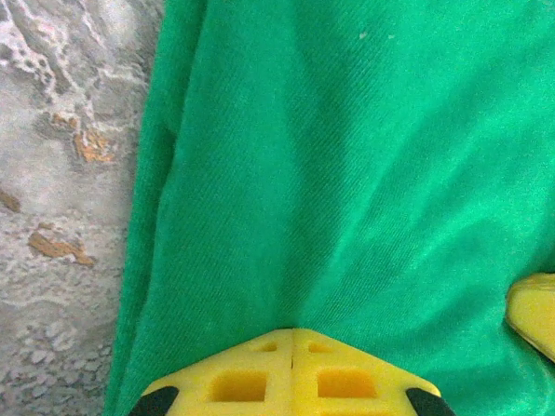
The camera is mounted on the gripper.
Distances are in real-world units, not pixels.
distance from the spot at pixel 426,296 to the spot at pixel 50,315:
106 millimeters
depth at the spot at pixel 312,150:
86 millimeters
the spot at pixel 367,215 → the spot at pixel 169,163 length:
54 millimeters
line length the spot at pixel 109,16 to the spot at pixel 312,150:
49 millimeters
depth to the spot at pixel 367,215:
100 millimeters
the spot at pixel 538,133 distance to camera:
143 millimeters
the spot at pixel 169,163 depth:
76 millimeters
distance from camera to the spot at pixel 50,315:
67 millimeters
